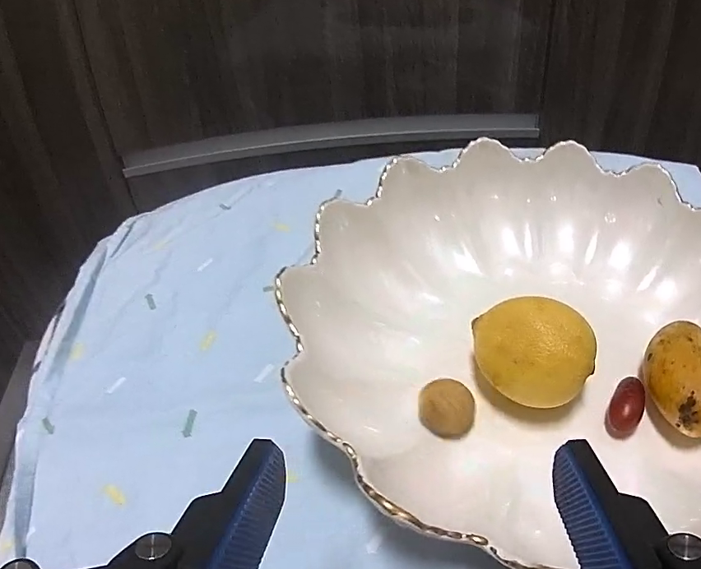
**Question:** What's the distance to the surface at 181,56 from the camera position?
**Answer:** 55.8 cm.

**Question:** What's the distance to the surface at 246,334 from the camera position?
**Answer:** 30.5 cm.

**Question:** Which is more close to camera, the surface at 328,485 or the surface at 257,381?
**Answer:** The surface at 328,485.

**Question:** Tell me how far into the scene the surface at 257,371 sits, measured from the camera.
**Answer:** 28.3 cm.

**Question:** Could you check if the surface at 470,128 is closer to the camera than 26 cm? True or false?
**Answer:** False.

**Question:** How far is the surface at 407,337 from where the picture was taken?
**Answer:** 28.3 cm.

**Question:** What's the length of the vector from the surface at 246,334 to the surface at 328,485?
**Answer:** 11.3 cm.

